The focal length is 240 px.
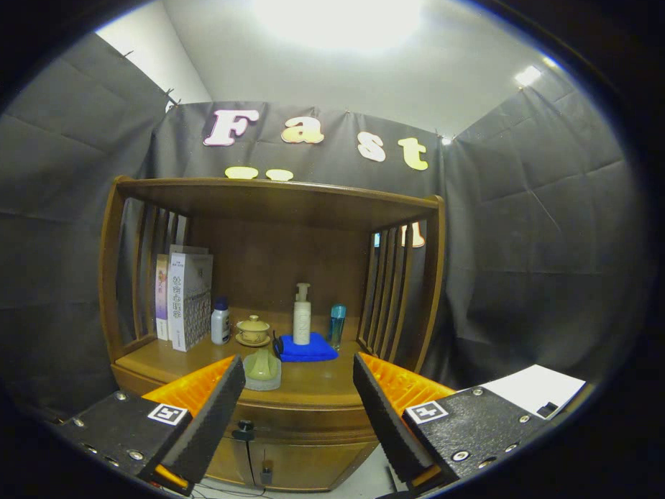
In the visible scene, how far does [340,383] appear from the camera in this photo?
0.380 metres

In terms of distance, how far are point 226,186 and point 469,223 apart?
1.158 meters

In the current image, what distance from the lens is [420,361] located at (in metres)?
0.316

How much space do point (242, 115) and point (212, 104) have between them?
255mm

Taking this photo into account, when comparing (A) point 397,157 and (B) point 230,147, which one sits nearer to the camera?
(B) point 230,147

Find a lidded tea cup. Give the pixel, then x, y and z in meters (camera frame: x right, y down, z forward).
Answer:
(253, 330), at (-0.177, 0.214, 0.489)

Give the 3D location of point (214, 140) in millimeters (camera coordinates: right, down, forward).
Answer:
(-602, -684, 1020)

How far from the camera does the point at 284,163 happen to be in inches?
43.46

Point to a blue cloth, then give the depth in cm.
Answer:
(305, 349), 49.6 cm

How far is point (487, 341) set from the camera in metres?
0.805

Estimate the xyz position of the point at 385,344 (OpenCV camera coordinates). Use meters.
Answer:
(0.121, 0.230, 0.463)

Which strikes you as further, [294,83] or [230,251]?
[294,83]

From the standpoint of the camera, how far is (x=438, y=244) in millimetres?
327

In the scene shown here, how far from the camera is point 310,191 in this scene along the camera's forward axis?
324 mm

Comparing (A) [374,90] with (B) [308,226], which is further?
(A) [374,90]

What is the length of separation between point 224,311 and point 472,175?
1370 mm

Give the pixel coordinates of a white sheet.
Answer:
[532,388]

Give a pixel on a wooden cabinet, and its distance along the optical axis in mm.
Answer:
(269, 277), 631 mm

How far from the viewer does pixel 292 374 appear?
0.400 m

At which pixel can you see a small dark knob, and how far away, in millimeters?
(244, 426), 267 millimeters

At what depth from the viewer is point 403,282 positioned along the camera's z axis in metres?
0.423

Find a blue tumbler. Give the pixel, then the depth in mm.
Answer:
(337, 324), 556 mm

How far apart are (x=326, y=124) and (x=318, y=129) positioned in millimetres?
68
